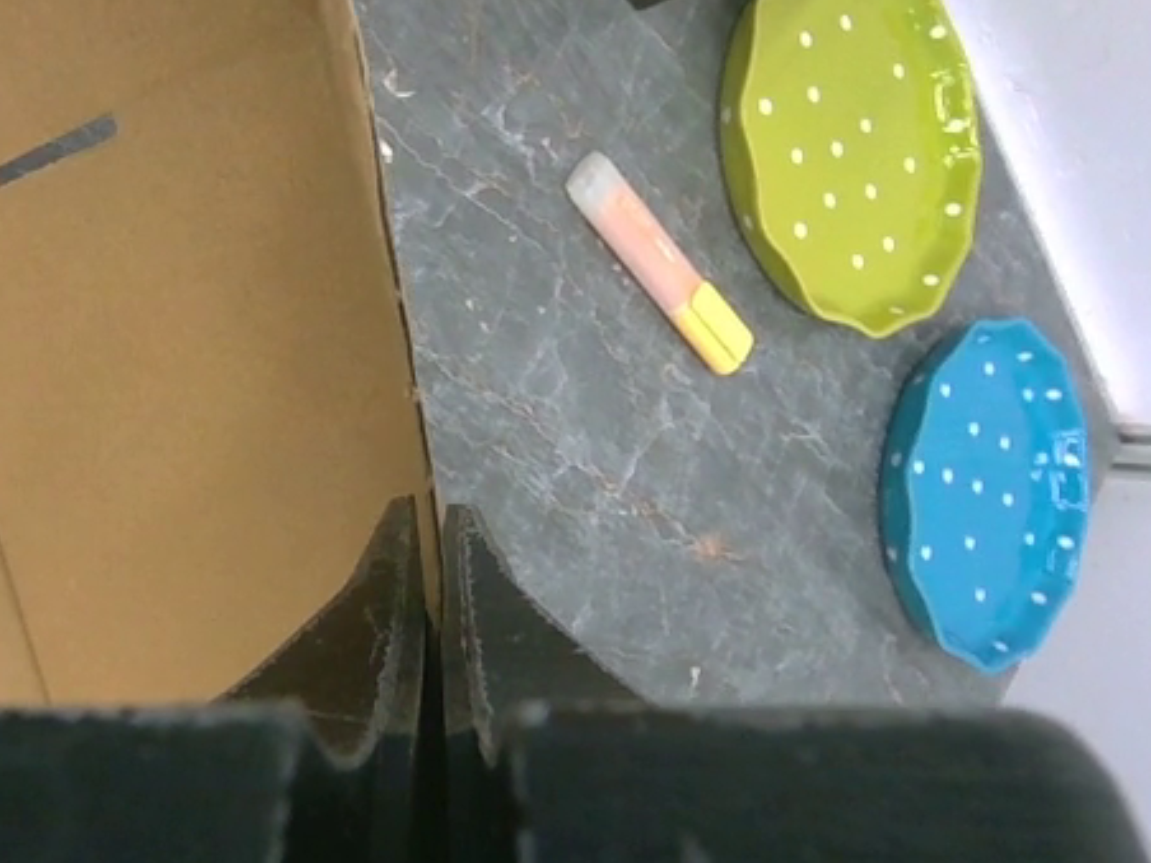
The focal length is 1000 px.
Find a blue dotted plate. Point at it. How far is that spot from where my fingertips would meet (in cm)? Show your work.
Where the fingertips would meet: pixel (438, 523), depth ≈ 14.9 cm
Blue dotted plate: pixel (989, 497), depth ≈ 56.8 cm
Ahead = object depth - fingertip depth = 56.8 - 14.9 = 41.9 cm
Right of the fingertips ≈ 31.1 cm
Down from the fingertips ≈ 4.4 cm
Straight-line distance = sqrt(ahead^2 + right^2 + down^2) = sqrt(41.9^2 + 31.1^2 + 4.4^2) = 52.4 cm
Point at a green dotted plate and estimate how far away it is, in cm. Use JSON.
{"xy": [851, 128], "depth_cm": 49.0}
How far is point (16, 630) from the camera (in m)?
0.27
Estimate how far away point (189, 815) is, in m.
0.03
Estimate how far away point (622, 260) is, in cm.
41.5
